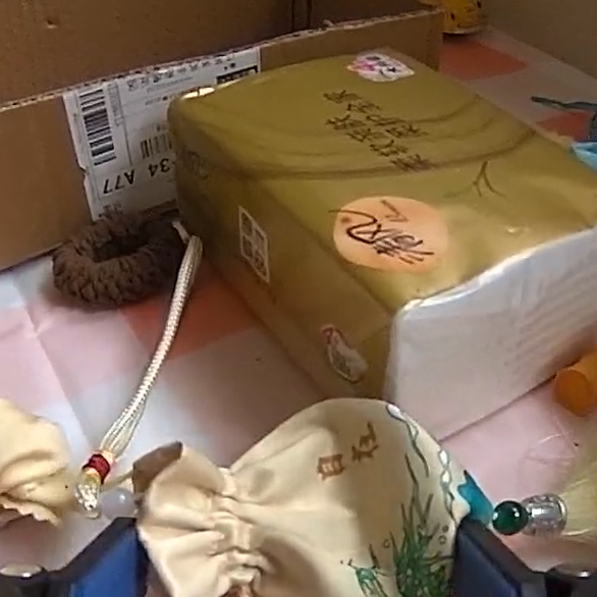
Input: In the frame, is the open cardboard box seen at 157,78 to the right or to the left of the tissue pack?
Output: left
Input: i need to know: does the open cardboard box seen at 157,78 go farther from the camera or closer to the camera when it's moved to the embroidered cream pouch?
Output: closer
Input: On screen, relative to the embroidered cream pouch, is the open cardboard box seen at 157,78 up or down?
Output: up
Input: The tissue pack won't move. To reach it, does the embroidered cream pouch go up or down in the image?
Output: up
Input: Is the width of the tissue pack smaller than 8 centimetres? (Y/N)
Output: N
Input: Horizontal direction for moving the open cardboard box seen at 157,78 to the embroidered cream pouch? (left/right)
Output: right
